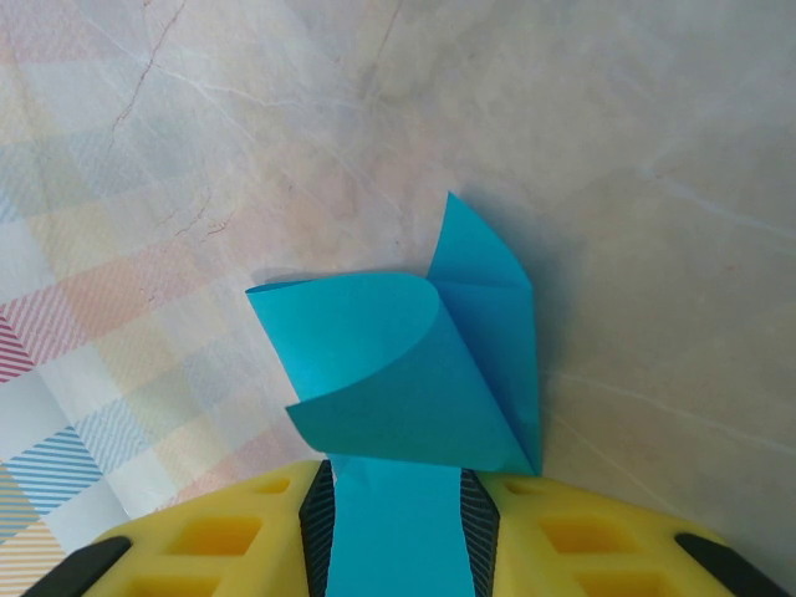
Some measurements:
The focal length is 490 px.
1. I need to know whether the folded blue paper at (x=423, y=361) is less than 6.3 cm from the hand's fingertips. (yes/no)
yes
